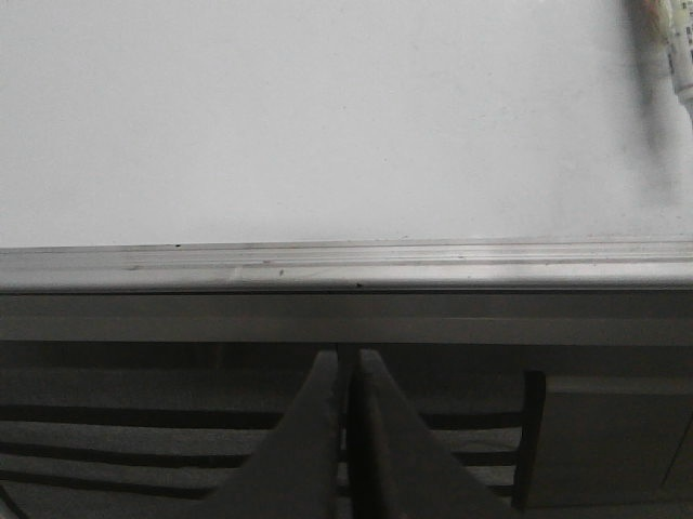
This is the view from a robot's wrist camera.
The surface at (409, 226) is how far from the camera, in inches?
Approximately 8.6 in.

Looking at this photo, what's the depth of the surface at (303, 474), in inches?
Approximately 2.7 in.

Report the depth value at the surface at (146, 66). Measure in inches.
Approximately 9.5 in.

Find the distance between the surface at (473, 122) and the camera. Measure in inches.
Approximately 8.5 in.

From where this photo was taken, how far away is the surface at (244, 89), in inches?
Approximately 9.2 in.

